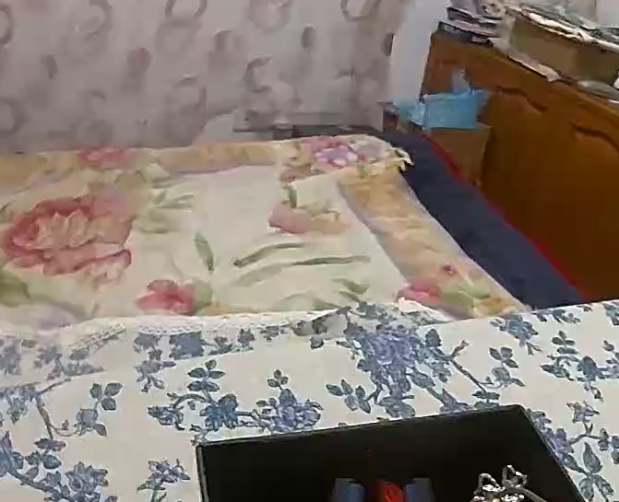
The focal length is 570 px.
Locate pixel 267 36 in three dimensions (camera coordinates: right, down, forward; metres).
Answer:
(-0.166, -0.773, 1.932)

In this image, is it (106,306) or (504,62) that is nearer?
(106,306)

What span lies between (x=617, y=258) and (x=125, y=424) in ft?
4.87

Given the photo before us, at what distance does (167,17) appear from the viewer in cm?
178.3

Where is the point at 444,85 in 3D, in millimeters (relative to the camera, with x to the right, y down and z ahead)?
(500, -659, 2106)

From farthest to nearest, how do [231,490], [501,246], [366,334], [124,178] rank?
1. [124,178]
2. [501,246]
3. [366,334]
4. [231,490]

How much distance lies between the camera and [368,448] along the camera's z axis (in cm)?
19.6

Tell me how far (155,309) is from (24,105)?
135.0 cm

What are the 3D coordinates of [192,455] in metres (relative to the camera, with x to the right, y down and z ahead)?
(-0.055, 0.091, 0.243)

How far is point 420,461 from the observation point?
20.5cm

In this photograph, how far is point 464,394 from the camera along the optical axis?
0.969 ft

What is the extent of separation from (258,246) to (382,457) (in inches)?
31.18

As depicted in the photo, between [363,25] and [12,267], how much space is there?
1589 mm

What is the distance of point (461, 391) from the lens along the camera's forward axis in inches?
11.75

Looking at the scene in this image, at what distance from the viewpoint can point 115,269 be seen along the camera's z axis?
34.37 inches

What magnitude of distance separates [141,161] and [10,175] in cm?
30.0

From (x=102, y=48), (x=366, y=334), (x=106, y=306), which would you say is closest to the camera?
(x=366, y=334)

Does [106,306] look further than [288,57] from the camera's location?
No

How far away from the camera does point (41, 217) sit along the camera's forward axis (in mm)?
1002

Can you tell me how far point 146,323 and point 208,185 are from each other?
1.600ft

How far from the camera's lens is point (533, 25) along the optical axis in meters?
1.65

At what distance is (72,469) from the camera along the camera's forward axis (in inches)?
8.96

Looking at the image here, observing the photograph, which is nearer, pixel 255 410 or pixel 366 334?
pixel 255 410
